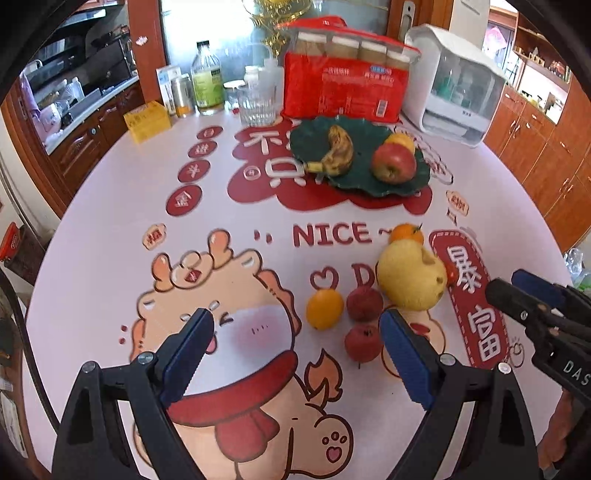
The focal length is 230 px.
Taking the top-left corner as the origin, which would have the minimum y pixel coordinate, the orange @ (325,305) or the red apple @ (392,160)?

The red apple.

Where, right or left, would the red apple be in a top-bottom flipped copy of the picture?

Right.

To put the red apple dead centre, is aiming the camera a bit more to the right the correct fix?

Yes.

